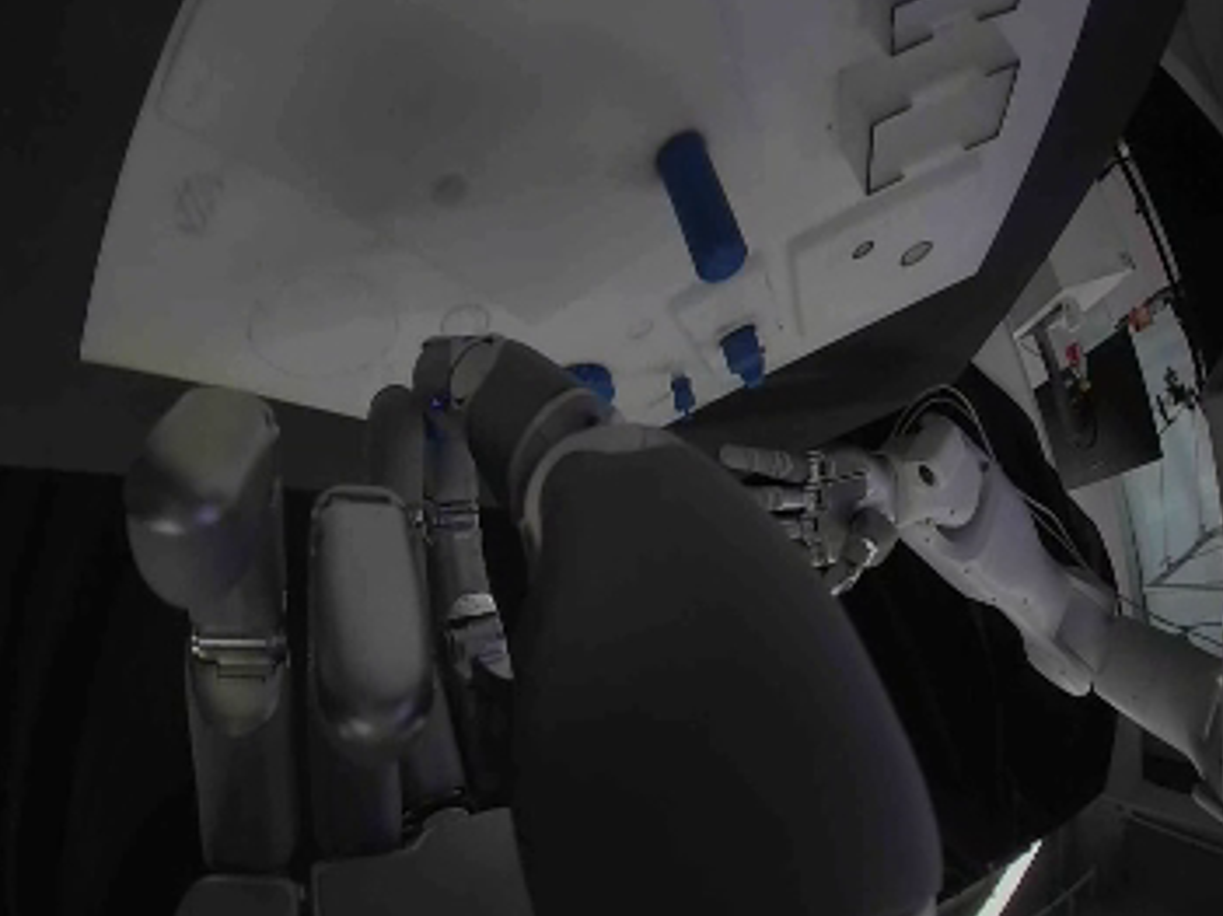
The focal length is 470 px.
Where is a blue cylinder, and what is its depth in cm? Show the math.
Location: (718, 246)
Endpoints: (672, 136), (729, 279)
Span in pixels = √((729 - 672)² + (279 - 136)²) = 154 px
True span ≈ 4.0 cm
Distance from the camera = focal length × true span / span in pixels = 470 × 4.0 / 154 = 12.2 cm
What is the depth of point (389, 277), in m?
0.160
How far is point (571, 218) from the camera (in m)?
0.142
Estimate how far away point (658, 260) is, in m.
0.194
